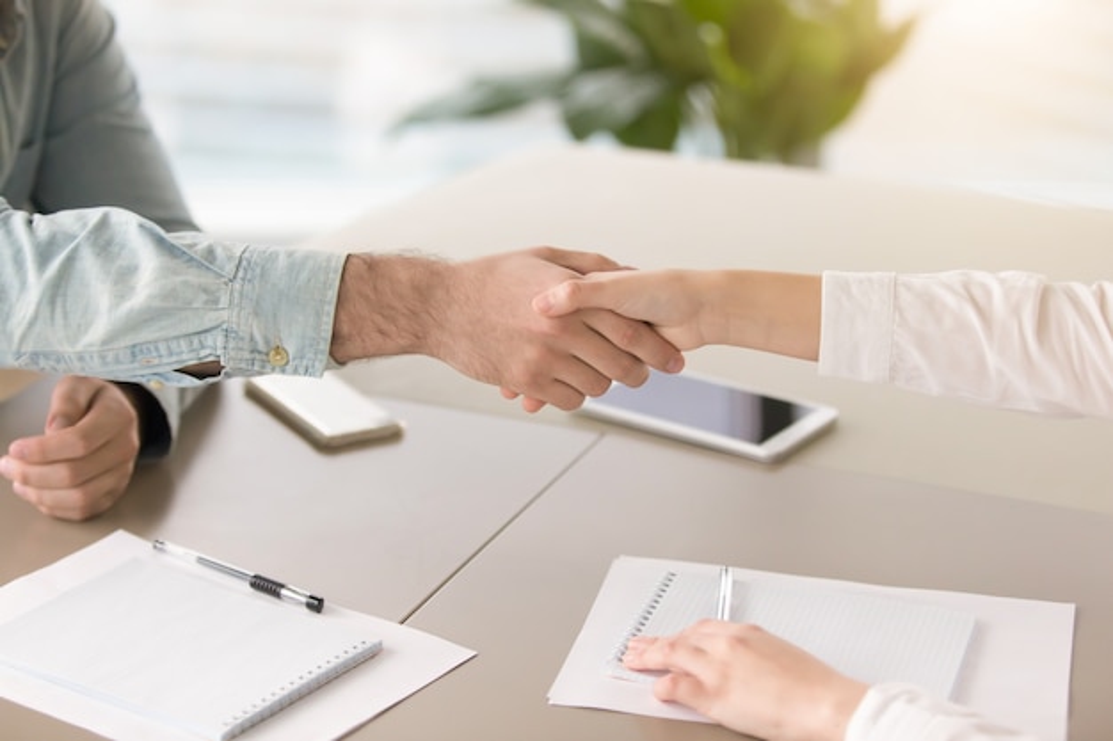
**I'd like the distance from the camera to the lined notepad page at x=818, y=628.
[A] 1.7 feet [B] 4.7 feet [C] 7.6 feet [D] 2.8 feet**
[B]

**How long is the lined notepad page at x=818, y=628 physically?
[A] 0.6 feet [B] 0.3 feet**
[A]

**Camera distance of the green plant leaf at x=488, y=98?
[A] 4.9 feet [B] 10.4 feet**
[B]

